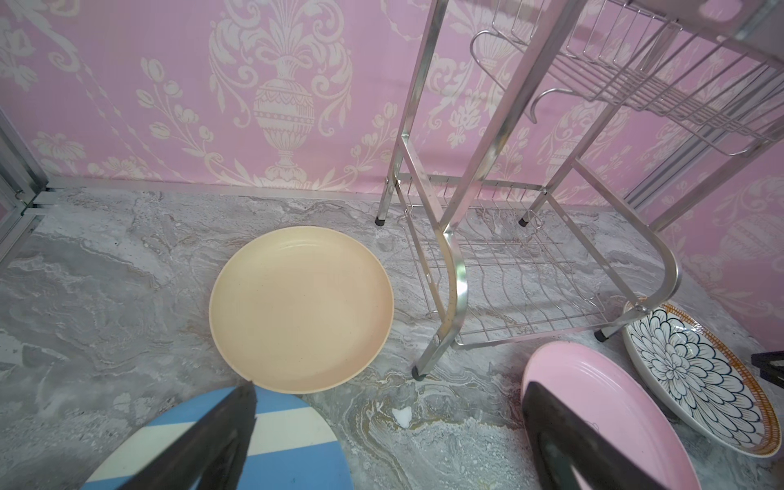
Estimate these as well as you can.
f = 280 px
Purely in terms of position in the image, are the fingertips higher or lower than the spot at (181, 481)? higher
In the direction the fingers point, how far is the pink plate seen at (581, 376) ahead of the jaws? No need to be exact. about 19 cm
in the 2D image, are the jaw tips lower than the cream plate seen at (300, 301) yes
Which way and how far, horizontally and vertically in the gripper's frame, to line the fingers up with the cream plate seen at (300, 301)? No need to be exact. 10 cm to the left and 12 cm down
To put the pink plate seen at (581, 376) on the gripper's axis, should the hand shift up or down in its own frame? down
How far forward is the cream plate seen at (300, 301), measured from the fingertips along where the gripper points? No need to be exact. about 20 cm
